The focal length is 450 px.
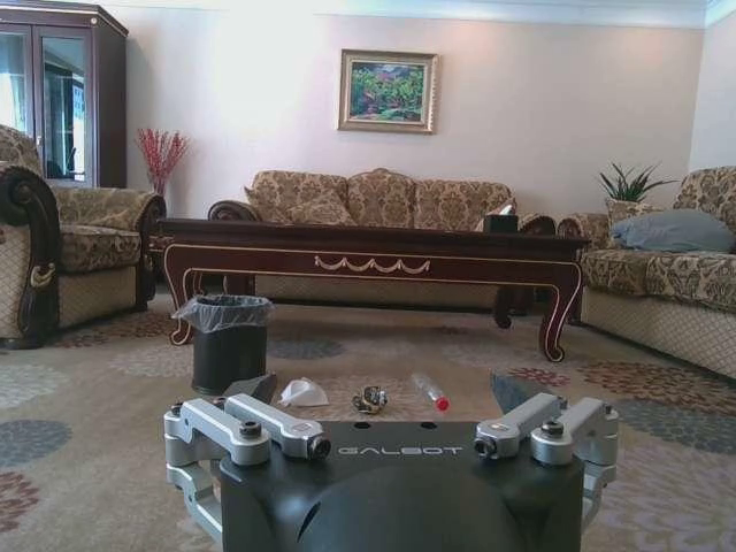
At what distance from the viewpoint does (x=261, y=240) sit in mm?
1773

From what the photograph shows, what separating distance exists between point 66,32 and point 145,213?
2.017 meters

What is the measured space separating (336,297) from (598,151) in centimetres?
258.9

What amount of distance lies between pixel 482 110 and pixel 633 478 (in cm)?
338.6

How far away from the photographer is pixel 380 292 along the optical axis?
2945mm

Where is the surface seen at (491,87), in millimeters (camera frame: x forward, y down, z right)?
(3720, -1587, 1075)

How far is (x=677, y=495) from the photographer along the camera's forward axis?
33.81 inches

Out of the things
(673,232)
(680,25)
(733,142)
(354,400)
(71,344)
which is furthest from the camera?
(680,25)

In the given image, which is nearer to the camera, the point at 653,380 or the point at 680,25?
the point at 653,380

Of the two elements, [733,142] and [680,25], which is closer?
[733,142]

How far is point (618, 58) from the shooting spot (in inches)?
145.51

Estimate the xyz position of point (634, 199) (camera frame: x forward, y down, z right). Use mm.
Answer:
(3439, -612, 2096)

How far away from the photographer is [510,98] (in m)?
3.725

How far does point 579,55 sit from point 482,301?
2.361m

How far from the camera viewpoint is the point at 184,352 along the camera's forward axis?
5.633ft

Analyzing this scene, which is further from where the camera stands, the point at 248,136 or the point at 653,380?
the point at 248,136

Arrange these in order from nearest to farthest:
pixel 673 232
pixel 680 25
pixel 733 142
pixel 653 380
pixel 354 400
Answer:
pixel 354 400 < pixel 653 380 < pixel 673 232 < pixel 733 142 < pixel 680 25

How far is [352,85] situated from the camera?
3.719 m

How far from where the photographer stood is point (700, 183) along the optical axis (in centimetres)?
251.4

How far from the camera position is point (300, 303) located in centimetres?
299.3

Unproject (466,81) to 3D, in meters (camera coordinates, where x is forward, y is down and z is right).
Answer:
(3.718, -1.643, 0.864)

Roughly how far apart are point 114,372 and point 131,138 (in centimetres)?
300.5

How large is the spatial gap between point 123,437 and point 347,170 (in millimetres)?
3105
